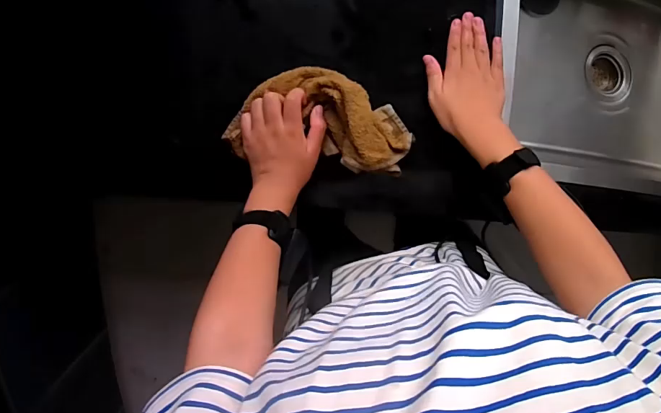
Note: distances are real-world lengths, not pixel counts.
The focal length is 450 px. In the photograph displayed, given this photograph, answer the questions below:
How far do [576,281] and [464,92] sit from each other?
250 mm

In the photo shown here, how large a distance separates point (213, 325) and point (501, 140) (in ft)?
1.11

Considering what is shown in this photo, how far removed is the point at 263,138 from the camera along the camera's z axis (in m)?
0.51

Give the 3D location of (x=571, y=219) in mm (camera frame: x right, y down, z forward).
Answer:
(231, 12, 382)

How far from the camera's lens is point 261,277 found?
0.42 metres

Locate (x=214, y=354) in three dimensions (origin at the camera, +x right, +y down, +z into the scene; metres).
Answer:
(-0.097, 0.120, 0.341)

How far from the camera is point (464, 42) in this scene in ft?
1.66

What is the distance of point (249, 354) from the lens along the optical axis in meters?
0.35

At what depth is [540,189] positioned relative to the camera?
40.7cm

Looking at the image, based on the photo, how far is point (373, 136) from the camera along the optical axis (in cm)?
50.6

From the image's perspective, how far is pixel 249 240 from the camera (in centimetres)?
44.4

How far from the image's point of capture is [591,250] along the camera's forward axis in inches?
14.10

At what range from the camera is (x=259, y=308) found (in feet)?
1.31

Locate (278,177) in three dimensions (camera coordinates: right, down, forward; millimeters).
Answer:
(-60, -33, 507)
